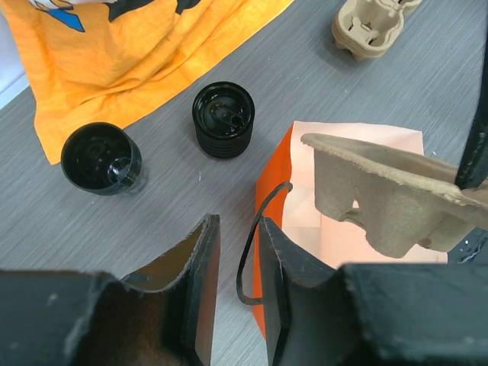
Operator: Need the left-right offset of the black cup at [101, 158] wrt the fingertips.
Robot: From here, 20.5 cm left.
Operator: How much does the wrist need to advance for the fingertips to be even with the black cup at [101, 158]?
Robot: Something like 22.9 cm.
